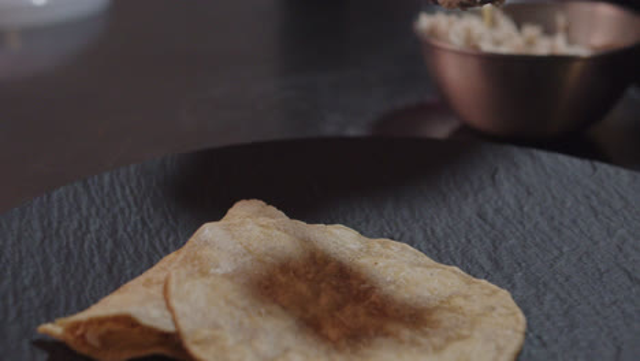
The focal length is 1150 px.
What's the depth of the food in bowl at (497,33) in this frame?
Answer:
About 61.2 cm.
